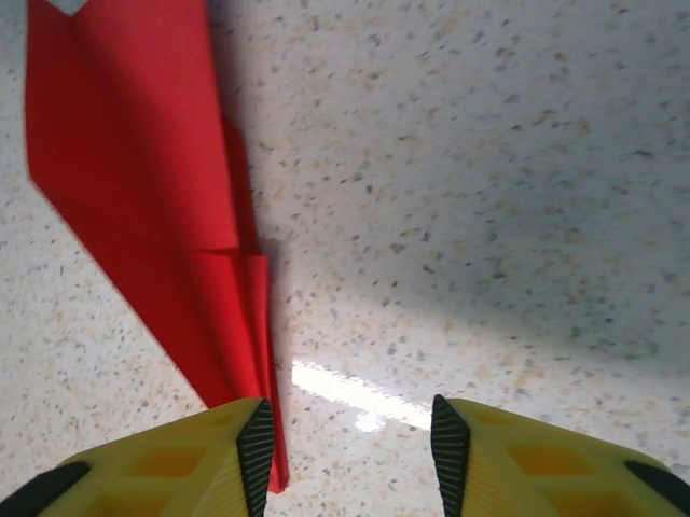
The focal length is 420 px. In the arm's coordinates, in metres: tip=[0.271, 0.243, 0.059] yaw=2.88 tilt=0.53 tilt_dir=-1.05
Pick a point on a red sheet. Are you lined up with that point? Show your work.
Red sheet: pixel (137, 161)
Spot straight below the gripper: (410, 354)
Offset right in the image ≈ -0.104 m
Offset up in the image ≈ 0.068 m
Image right, in the arm's axes = (cos(yaw), sin(yaw)) = (cos(2.88), sin(2.88)) = (-0.966, 0.259)
Image up, in the arm's axes = (-sin(yaw), cos(yaw)) = (-0.259, -0.966)
Move = offset right × image right + offset up × image up = -0.104 × (-0.966, 0.259) + 0.068 × (-0.259, -0.966) = (0.083, -0.093) m
Goal = tip + move = (0.271, 0.243) + (0.083, -0.093) = (0.354, 0.150) m
Length of the move = √(0.083² + (-0.093)²) = 0.125 m
Lined up (within 0.02 m)? 0.125 ≥ 0.02, so no
